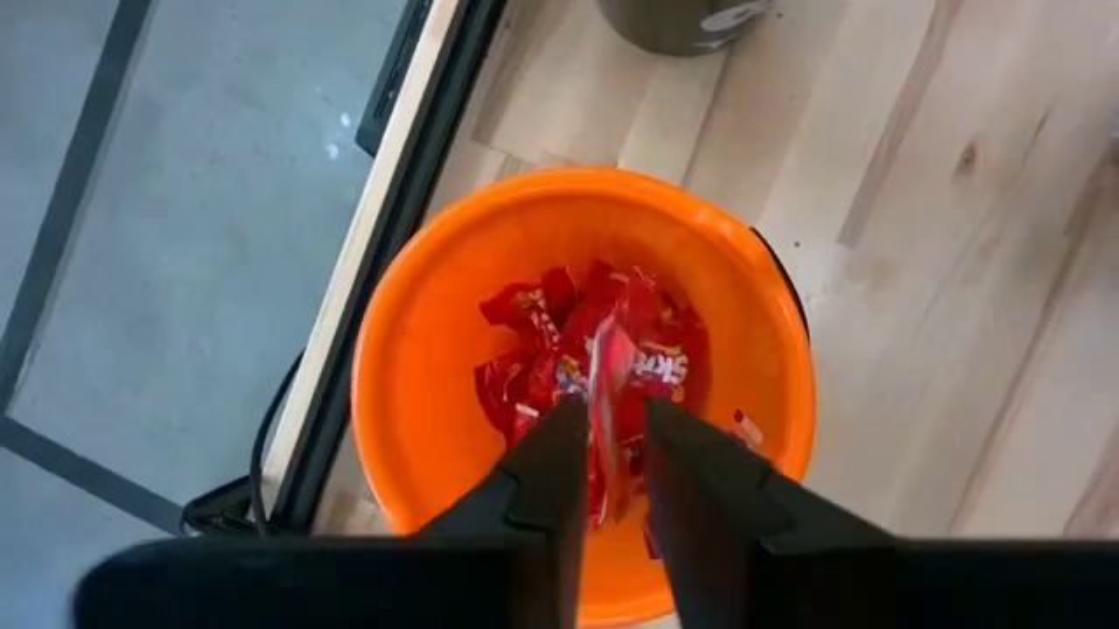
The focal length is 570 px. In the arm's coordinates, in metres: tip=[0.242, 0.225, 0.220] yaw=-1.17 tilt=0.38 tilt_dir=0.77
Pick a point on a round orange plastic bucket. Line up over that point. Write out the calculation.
Round orange plastic bucket: pixel (549, 219)
Going straight down, the gripper lands at: (636, 363)
Offset right in the picture ≈ -0.032 m
Offset up in the picture ≈ 0.059 m
Picture right, in the arm's axes = (cos(yaw), sin(yaw)) = (cos(-1.17), sin(-1.17)) = (0.390, -0.921)
Picture up, in the arm's axes = (-sin(yaw), cos(yaw)) = (0.921, 0.390)
Move = offset right * picture right + offset up * picture up = -0.032 * (0.390, -0.921) + 0.059 * (0.921, 0.390) = (0.042, 0.052) m
Goal = tip + move = (0.242, 0.225) + (0.042, 0.052) = (0.284, 0.277) m
Length of the move = sqrt(0.042^2 + 0.052^2) = 0.067 m
Lined up before the move (within 0.02 m)? 0.067 >= 0.02, so no
